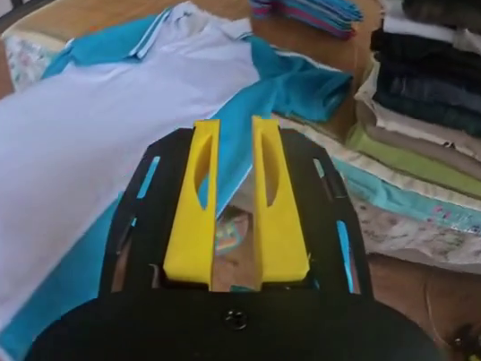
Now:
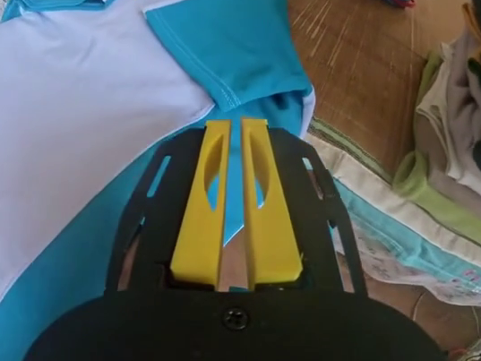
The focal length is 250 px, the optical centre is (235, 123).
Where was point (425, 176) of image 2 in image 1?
[363, 131]
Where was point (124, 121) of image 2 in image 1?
[173, 121]
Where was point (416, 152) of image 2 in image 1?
[358, 122]
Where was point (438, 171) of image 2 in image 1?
[370, 125]
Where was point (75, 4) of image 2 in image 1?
[118, 60]
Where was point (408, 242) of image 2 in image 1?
[371, 184]
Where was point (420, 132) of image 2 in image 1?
[358, 110]
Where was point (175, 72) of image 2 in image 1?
[198, 93]
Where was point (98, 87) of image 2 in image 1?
[150, 105]
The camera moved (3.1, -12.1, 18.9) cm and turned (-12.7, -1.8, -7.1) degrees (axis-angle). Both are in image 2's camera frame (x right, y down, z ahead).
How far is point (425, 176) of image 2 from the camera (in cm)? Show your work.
Same point in image 1: (363, 131)
Lens distortion: too large to triangulate
Depth ≈ 26.3 cm
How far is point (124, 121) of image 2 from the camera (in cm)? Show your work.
Same point in image 1: (173, 121)
Lens distortion: too large to triangulate
Depth ≈ 27.5 cm
